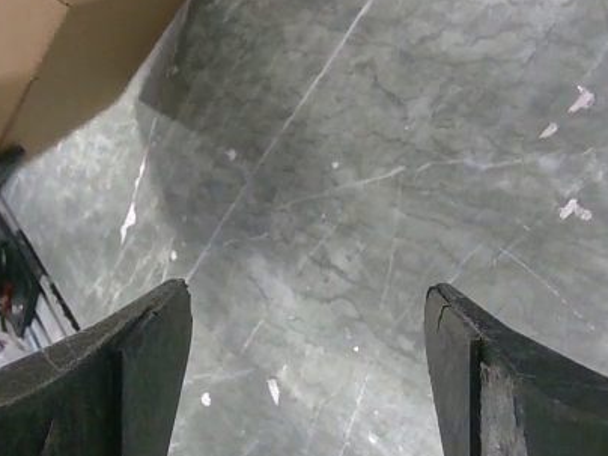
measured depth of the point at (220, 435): 15 inches
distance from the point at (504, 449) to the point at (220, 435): 13 inches
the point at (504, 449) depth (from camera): 3 inches
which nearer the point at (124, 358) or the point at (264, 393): the point at (124, 358)
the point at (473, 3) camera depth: 10 inches
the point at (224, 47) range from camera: 16 inches
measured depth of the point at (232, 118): 15 inches
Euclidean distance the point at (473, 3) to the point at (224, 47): 8 inches
